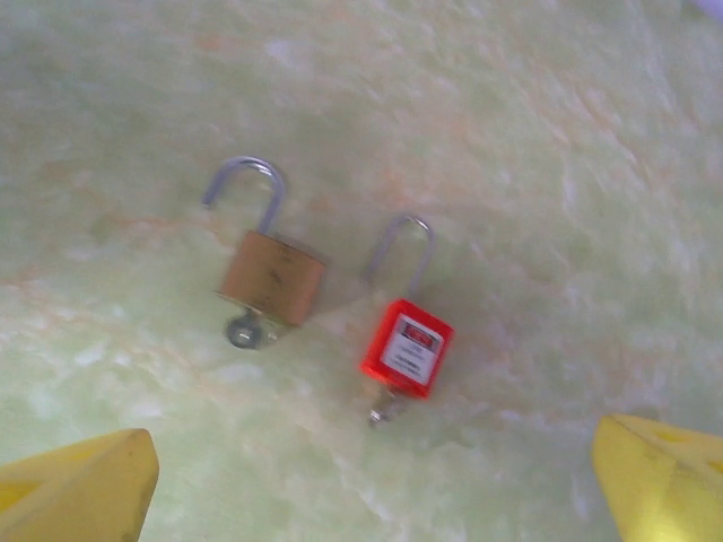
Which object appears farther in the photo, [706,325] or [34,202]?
[706,325]

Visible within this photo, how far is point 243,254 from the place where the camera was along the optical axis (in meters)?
0.237

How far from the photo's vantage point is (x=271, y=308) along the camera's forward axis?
231 millimetres

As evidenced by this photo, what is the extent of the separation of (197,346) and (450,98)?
240 millimetres

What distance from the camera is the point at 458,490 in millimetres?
257

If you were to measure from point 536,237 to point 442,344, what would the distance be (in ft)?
0.396

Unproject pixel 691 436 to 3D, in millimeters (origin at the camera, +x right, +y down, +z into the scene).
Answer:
(59, 30, 79)

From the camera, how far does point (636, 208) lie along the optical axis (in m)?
0.352

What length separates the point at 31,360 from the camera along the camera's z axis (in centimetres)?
20.8

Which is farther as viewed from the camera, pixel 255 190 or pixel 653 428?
pixel 255 190

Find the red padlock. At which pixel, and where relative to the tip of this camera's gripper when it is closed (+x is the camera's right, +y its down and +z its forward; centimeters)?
[408,348], offset (2.3, 0.6, 15.2)

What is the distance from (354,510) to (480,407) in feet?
0.319

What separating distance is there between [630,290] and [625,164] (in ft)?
0.353

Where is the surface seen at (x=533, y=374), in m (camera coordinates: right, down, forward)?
(0.112, 0.068, 0.290)

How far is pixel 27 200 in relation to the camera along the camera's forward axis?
0.730 ft

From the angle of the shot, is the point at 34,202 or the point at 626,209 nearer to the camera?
the point at 34,202

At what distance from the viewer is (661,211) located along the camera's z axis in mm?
360

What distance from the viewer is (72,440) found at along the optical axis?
0.206m
